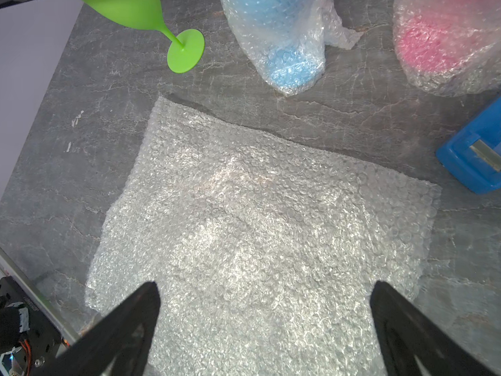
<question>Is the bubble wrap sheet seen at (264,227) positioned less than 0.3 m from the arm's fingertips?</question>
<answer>yep</answer>
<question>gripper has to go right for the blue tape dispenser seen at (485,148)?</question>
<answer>yep</answer>
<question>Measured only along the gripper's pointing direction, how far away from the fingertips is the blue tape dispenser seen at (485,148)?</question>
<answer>approx. 10.3 cm</answer>
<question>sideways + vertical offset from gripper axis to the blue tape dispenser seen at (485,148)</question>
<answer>17.2 cm to the right, 2.1 cm up</answer>
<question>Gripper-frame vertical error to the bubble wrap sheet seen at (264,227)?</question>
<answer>9.2 cm down</answer>
